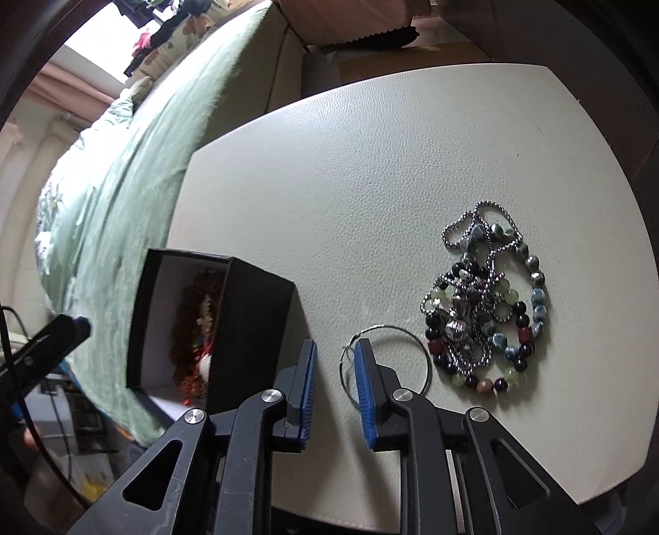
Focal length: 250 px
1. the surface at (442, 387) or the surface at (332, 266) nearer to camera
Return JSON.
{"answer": "surface at (442, 387)"}
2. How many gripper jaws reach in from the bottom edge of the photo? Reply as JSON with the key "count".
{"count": 2}
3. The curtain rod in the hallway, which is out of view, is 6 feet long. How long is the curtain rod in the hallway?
6 feet
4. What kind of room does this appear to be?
a bedroom
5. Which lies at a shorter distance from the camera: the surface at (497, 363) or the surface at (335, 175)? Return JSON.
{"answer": "surface at (497, 363)"}
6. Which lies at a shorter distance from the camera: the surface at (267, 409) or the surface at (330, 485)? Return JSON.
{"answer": "surface at (267, 409)"}
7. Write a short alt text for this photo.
A gripper reaches toward a thin metal hoop beside a pile of beaded jewelry and an open black box.
